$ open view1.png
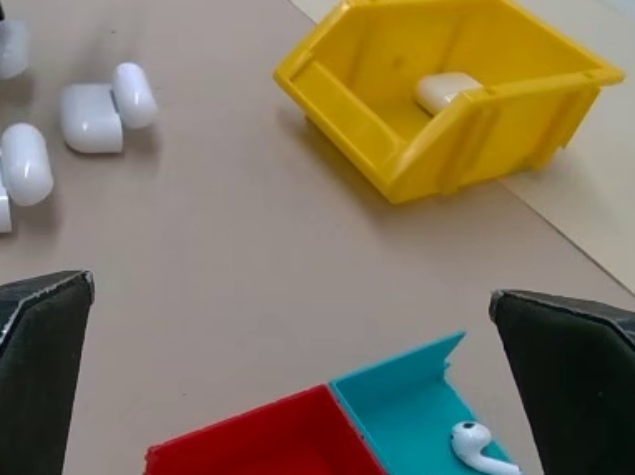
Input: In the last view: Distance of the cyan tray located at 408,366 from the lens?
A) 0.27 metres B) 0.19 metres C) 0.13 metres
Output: A) 0.27 metres
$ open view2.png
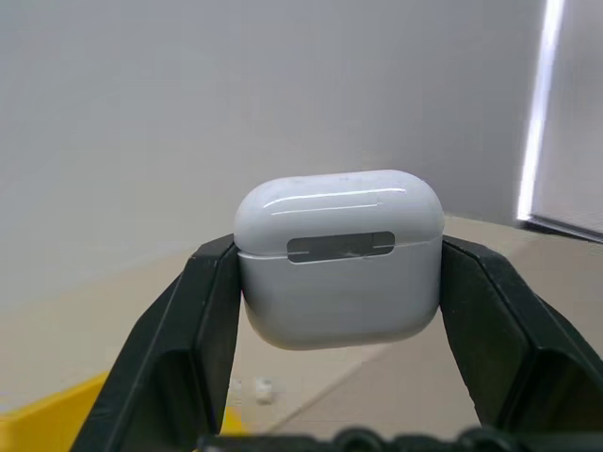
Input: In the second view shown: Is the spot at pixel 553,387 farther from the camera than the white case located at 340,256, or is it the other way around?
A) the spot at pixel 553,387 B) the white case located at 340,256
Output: B) the white case located at 340,256
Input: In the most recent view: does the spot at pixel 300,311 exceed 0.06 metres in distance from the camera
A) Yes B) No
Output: A) Yes
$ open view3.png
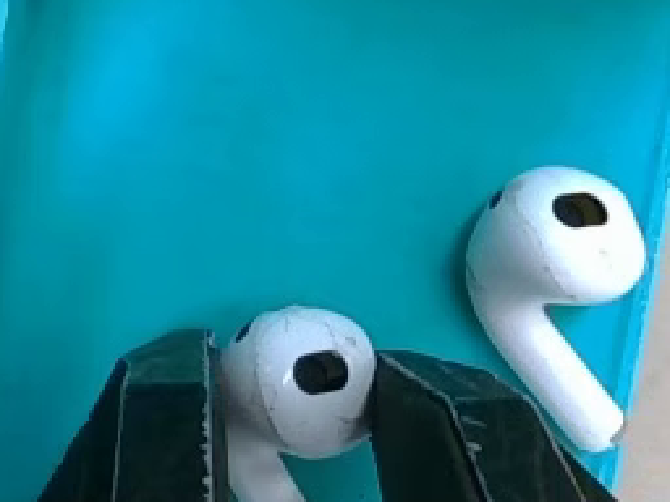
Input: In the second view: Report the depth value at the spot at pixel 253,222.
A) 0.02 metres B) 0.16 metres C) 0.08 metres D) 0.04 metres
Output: C) 0.08 metres
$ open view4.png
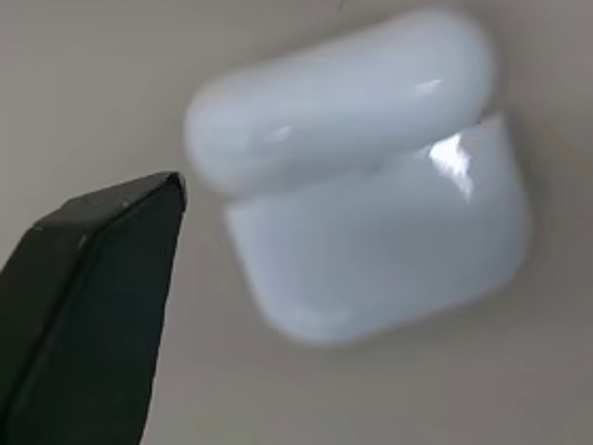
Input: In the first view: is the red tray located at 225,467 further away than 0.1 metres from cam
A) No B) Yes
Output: B) Yes
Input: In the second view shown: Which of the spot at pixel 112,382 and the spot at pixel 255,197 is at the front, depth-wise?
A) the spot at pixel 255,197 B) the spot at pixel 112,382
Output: B) the spot at pixel 112,382
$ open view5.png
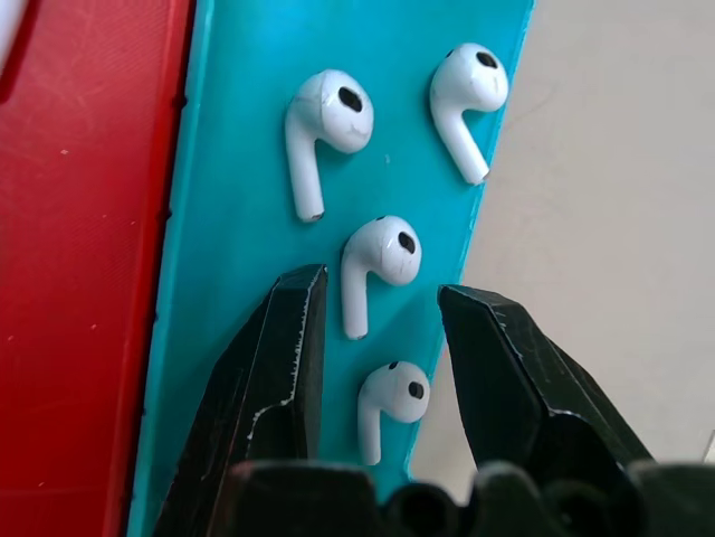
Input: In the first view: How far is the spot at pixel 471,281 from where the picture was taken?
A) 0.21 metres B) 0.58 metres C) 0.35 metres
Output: C) 0.35 metres
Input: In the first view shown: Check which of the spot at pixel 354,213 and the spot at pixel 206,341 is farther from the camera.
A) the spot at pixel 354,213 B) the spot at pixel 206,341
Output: A) the spot at pixel 354,213
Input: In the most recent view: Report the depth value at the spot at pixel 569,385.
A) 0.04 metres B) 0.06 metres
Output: B) 0.06 metres
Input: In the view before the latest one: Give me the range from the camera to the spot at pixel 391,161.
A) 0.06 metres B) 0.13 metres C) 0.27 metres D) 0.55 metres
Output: B) 0.13 metres
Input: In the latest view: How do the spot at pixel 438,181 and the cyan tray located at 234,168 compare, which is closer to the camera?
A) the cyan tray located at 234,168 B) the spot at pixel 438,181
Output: A) the cyan tray located at 234,168
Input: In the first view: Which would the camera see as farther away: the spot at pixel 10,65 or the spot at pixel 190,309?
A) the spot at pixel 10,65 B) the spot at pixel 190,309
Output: A) the spot at pixel 10,65
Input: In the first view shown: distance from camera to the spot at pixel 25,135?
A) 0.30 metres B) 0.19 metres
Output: A) 0.30 metres
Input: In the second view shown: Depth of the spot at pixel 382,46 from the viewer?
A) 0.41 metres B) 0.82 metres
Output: B) 0.82 metres
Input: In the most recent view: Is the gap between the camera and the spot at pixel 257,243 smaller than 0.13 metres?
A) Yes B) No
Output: A) Yes
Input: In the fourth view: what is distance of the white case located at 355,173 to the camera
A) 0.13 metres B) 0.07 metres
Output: A) 0.13 metres
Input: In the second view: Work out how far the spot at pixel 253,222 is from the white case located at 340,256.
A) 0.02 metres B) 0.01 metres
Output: A) 0.02 metres
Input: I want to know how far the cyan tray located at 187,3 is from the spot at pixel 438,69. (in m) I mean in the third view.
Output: 0.03 metres
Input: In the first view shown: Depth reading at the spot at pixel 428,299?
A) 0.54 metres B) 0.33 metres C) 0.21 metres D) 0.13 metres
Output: B) 0.33 metres
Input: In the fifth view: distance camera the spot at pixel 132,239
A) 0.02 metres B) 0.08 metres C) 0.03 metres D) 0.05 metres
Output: B) 0.08 metres
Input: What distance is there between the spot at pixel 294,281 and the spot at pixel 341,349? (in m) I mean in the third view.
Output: 0.01 metres
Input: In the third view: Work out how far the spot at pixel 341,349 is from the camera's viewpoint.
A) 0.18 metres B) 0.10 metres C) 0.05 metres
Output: B) 0.10 metres
